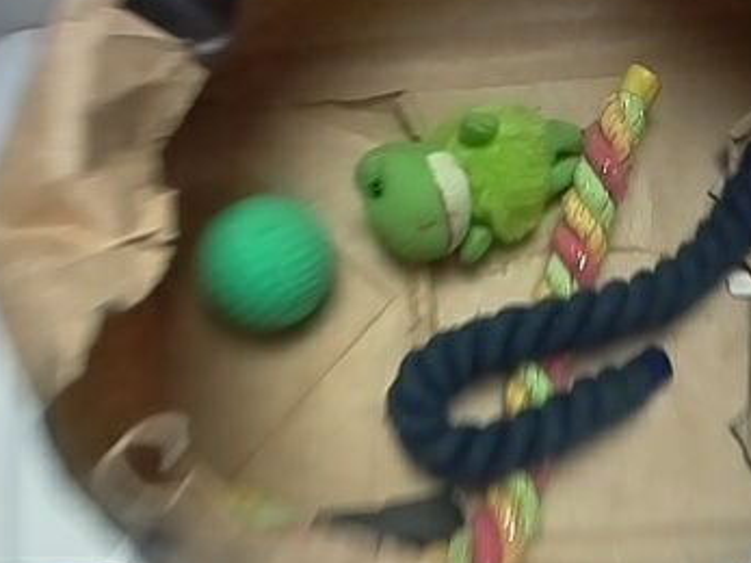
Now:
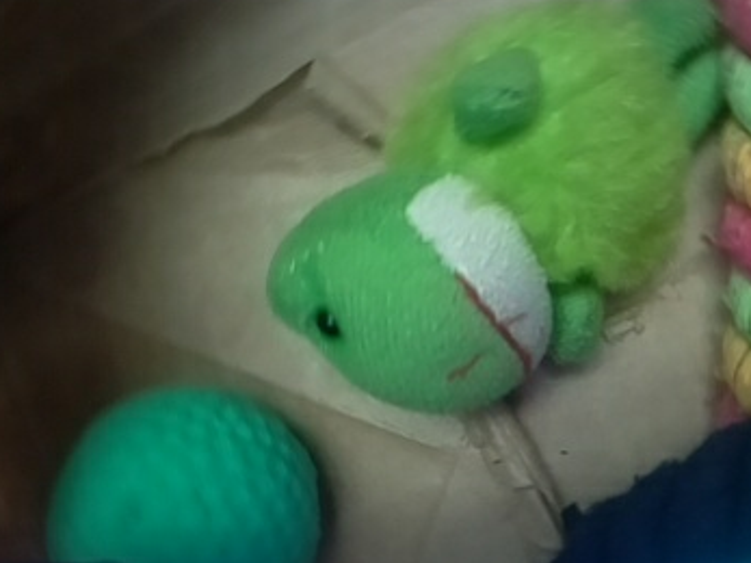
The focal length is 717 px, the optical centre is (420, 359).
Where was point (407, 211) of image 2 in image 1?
[427, 156]
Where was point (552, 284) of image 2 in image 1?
[473, 215]
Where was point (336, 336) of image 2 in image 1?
[378, 195]
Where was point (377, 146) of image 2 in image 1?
[417, 140]
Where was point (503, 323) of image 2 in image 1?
[448, 213]
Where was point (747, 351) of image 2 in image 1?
[546, 287]
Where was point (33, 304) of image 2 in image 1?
[205, 147]
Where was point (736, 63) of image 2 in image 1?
[582, 161]
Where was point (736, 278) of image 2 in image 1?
[553, 256]
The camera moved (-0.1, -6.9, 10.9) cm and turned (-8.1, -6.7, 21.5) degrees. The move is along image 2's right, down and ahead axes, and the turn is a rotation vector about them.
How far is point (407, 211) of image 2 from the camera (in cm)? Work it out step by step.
Match in image 1: (427, 156)
Lens distortion: small
Without the rotation = (427, 156) rotated by (8.1, 6.7, -21.5) degrees = (413, 39)
Shift in y = 39 − 211 = -172 px
Pixels from centre = 39 − 359 = -320 px
Depth = (focal length × move down − pixels from centre × move ahead) / shift = (717 × (-6.9) − (-320) × 10.9) / (-172) = (-4947.3 − (-3488)) / (-172) = -1459.3 / (-172) = 8.5 cm
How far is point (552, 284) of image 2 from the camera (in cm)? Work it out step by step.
Match in image 1: (473, 215)
Lens distortion: small
Without the rotation = (473, 215) rotated by (8.1, 6.7, -21.5) degrees = (481, 80)
Shift in y = 80 − 284 = -204 px
Pixels from centre = 80 − 359 = -279 px
Depth = (focal length × move down − pixels from centre × move ahead) / shift = (717 × (-6.9) − (-279) × 10.9) / (-204) = (-4947.3 − (-3041.1)) / (-204) = -1906.2 / (-204) = 9.3 cm
